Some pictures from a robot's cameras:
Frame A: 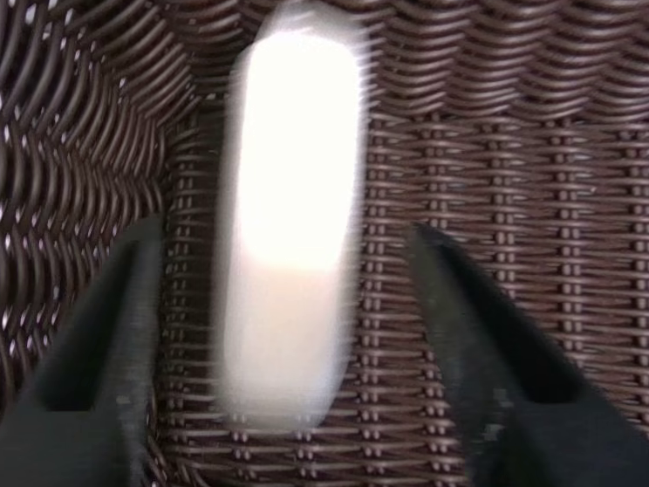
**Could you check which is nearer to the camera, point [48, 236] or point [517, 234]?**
point [48, 236]

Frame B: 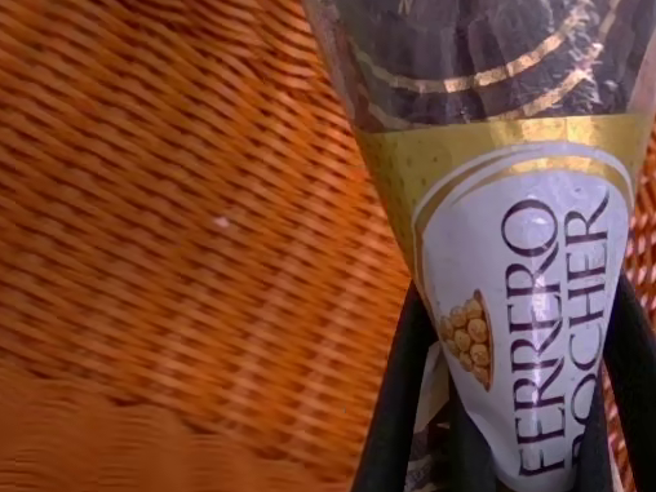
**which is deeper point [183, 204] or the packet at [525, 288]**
point [183, 204]

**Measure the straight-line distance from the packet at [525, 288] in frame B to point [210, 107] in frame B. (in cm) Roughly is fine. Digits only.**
24

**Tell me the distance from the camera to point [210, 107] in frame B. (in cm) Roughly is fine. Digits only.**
30

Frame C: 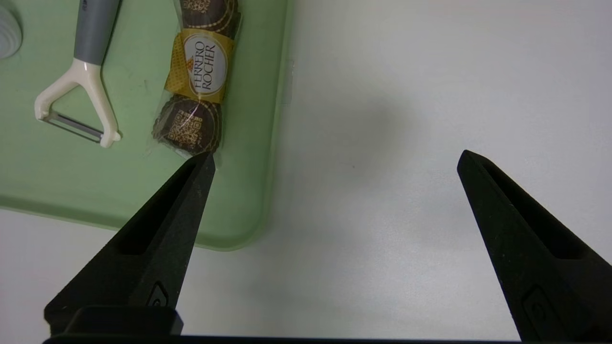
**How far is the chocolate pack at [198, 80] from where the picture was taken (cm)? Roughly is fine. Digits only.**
19

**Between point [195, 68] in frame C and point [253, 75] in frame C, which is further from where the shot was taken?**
point [253, 75] in frame C

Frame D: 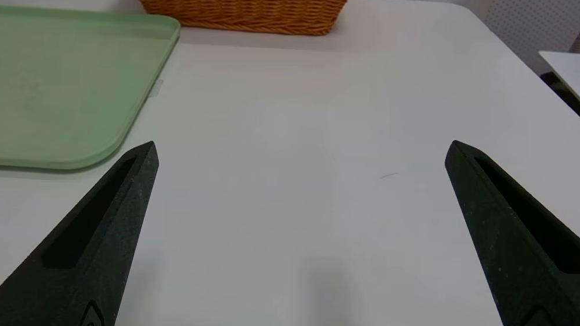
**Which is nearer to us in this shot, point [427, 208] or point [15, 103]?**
point [427, 208]

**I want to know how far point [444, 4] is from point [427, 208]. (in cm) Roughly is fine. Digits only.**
45

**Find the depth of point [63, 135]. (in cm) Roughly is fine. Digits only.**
28

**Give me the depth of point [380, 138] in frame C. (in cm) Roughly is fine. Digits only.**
22

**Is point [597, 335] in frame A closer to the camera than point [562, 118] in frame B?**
Nope

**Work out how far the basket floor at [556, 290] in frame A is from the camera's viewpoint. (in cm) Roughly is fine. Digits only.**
20

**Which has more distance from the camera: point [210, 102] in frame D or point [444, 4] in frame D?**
point [444, 4] in frame D

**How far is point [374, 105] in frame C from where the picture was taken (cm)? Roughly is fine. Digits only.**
21

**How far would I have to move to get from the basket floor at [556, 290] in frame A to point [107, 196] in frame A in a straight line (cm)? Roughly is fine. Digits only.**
15

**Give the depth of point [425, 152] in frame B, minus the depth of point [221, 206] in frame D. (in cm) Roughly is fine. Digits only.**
-17

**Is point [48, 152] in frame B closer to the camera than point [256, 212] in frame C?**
Nope

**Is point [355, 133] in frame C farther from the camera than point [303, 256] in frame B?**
Nope

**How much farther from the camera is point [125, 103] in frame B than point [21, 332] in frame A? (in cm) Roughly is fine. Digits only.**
17

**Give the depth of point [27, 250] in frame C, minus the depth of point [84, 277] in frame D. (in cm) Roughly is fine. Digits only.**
20

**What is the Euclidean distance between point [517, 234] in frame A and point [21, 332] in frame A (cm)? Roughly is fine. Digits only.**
15

